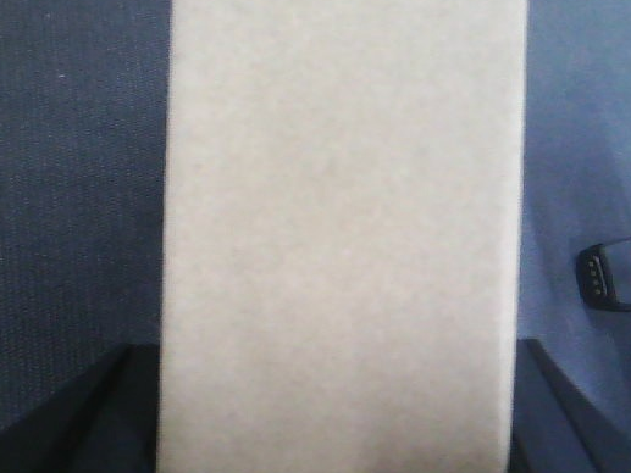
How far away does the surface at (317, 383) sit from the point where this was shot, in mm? Maybe 72 millimetres.
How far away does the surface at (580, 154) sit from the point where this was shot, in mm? Maybe 389 millimetres.
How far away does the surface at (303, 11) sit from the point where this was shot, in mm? Maybe 70 millimetres.
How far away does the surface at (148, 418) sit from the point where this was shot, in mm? Maybe 78 millimetres.
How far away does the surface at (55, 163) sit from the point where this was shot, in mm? Maybe 255 millimetres.
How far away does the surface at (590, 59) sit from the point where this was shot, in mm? Maybe 419 millimetres.
